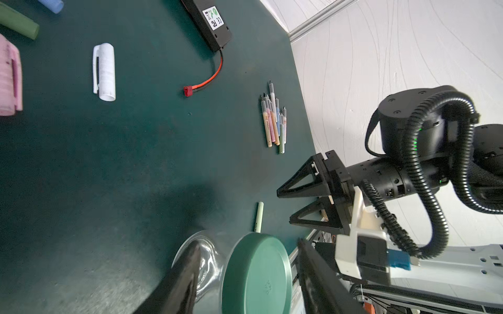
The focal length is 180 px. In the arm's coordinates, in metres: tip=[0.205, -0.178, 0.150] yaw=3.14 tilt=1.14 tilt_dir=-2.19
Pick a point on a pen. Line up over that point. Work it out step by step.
Pen: pixel (262, 102)
Where the gripper would land: (133, 240)
Gap right in the picture ~ 0.232 m
Gap up in the picture ~ 0.277 m
Picture right, in the arm's axes = (cos(yaw), sin(yaw)) = (cos(3.14), sin(3.14)) = (-1.000, 0.002)
Picture up, in the arm's axes = (-sin(yaw), cos(yaw)) = (-0.002, -1.000)
Move = gap right * picture right + gap up * picture up = 0.232 * (-1.000, 0.002) + 0.277 * (-0.002, -1.000) = (-0.233, -0.277) m
Target = tip + move = (0.205, -0.178) + (-0.233, -0.277) = (-0.028, -0.455) m
Length of the move = sqrt((-0.233)**2 + (-0.277)**2) = 0.362 m
Already lined up (within 0.02 m)? 0.362 >= 0.02, so no
